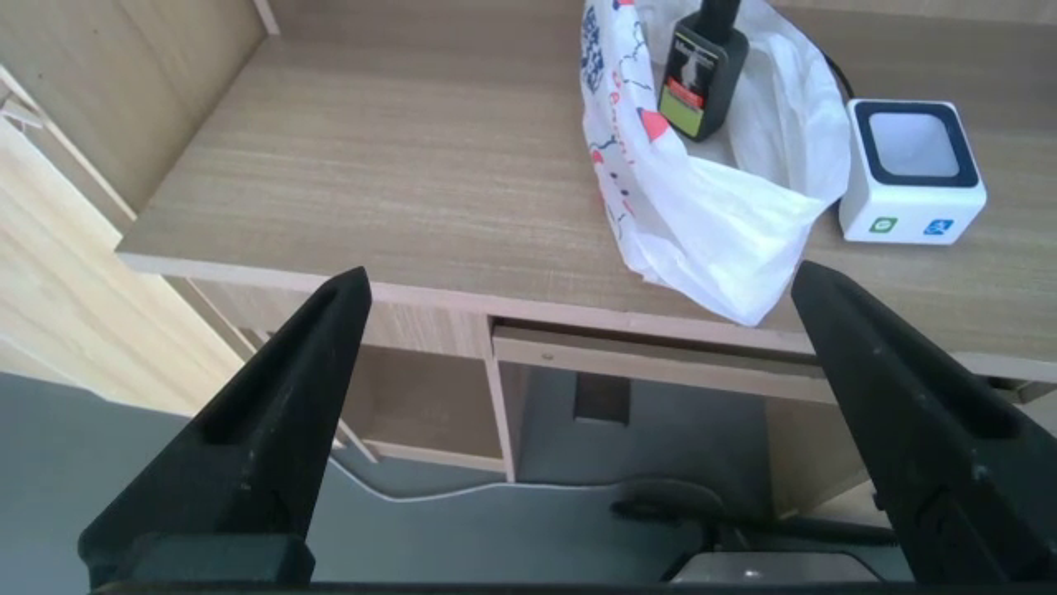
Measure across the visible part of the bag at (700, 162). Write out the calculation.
Actual span ≈ 19.7 cm
Edges: (593, 162), (849, 162)
Span in pixels = 849 - 593 = 256 px
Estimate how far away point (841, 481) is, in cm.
79.0
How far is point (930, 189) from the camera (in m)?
0.429
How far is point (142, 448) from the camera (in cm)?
111.0
